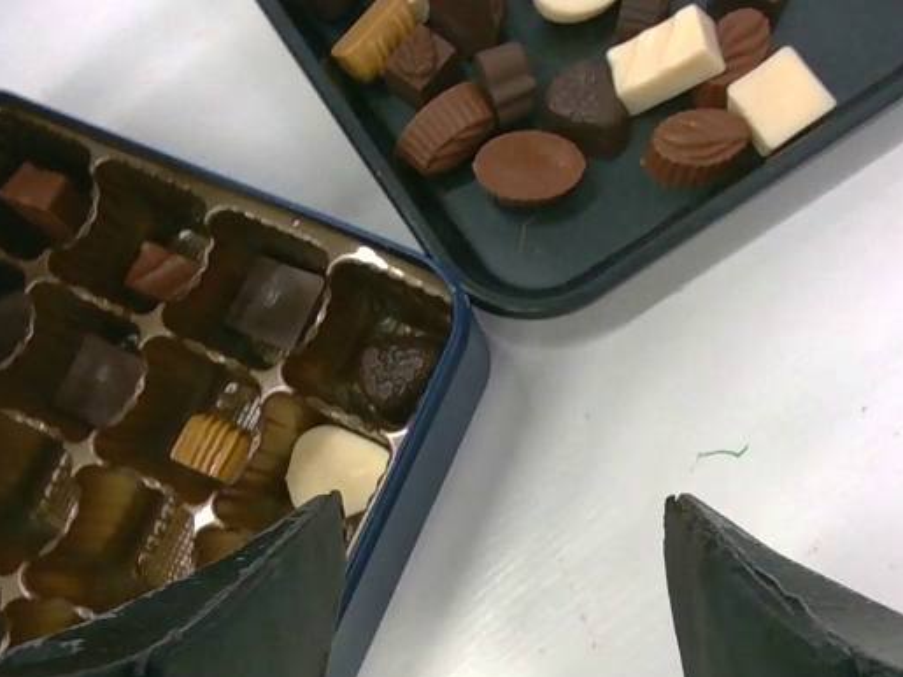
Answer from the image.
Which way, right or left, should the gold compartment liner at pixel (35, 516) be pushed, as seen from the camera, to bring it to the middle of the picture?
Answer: right
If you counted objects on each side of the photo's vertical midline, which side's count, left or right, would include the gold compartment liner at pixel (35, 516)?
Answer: left
